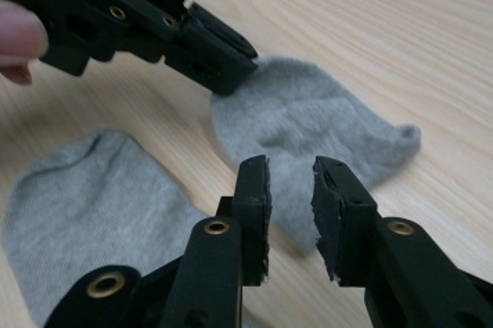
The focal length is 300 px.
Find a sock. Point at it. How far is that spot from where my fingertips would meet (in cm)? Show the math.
Where the fingertips would meet: at (287, 179), depth: about 11.2 cm
Sock: at (100, 212), depth: about 14.5 cm
Forward = object depth - fingertip depth = 14.5 - 11.2 = 3.3 cm
Right of the fingertips: about -8.8 cm
Down from the fingertips: about 1.8 cm
Total distance = sqrt(forward^2 + right^2 + down^2) = sqrt(3.3^2 + (-8.8)^2 + 1.8^2) = 9.6 cm
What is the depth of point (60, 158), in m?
0.155
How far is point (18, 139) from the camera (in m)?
0.176
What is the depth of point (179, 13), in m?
0.139
